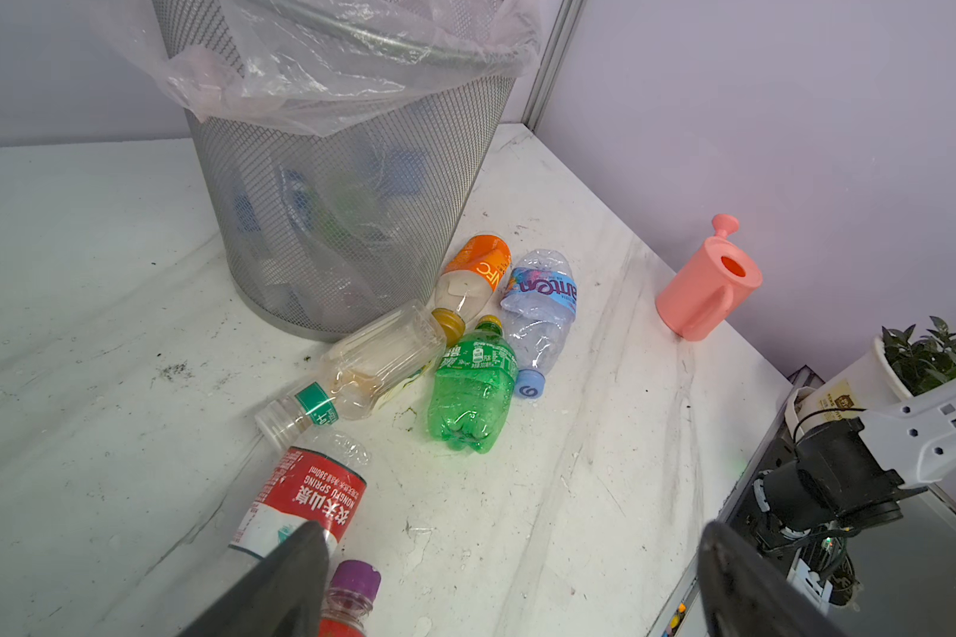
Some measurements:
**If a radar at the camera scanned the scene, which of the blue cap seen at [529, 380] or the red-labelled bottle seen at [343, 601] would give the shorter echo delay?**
the red-labelled bottle

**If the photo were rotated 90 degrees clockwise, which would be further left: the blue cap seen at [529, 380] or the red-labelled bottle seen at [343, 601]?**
the red-labelled bottle

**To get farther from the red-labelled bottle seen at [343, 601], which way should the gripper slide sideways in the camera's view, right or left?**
right

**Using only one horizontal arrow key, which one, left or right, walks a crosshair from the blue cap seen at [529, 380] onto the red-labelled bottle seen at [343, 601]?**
left

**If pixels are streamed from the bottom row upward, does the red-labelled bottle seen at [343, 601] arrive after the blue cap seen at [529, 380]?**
no

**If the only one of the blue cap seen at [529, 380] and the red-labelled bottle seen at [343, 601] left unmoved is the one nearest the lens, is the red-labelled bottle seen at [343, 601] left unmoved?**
yes

